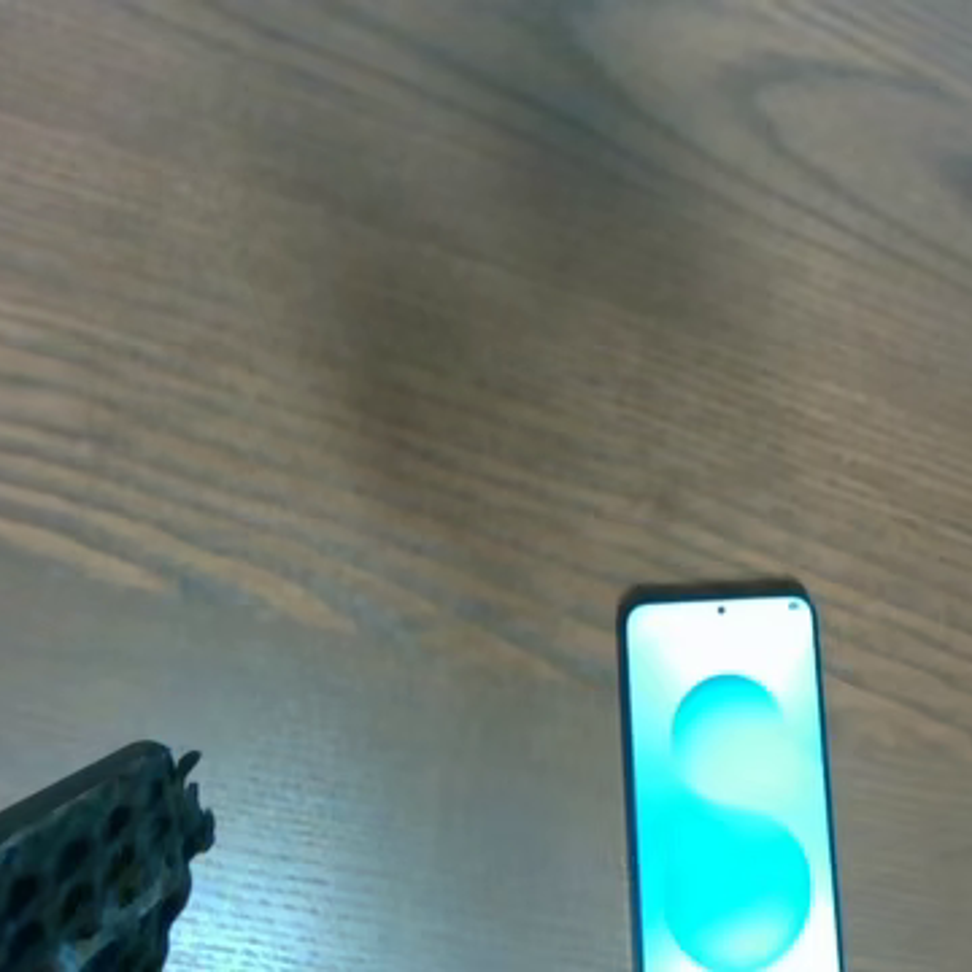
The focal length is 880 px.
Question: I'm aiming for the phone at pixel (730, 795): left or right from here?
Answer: right

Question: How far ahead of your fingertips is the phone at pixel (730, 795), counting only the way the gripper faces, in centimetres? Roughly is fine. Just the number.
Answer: 16

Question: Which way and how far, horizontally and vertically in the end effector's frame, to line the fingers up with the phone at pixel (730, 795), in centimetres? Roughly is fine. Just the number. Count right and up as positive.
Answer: [5, -16]

